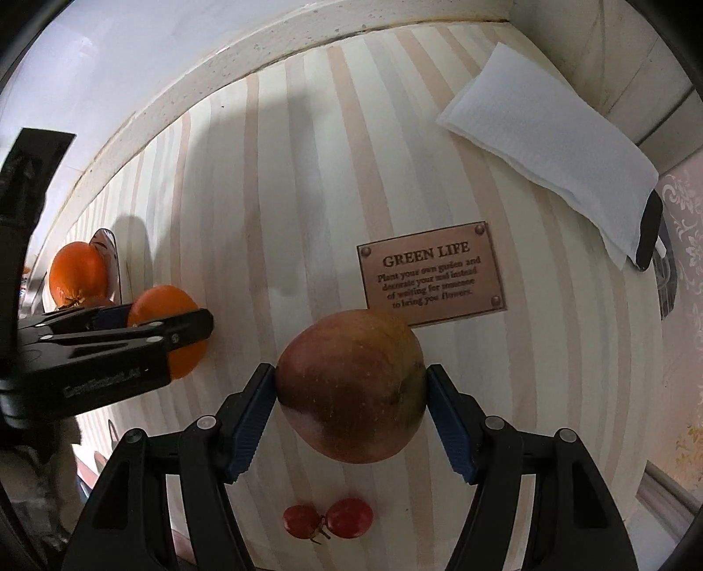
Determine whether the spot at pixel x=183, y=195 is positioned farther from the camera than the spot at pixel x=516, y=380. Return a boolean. True
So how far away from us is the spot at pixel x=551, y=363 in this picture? 11.3 cm or so.
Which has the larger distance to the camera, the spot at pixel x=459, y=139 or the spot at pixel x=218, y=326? Looks like the spot at pixel x=218, y=326.
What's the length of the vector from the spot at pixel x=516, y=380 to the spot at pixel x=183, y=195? Looks like 26.2 cm.
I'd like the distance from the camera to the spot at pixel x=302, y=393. Around 9.7 cm.
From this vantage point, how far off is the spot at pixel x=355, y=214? 14.2 cm or so.
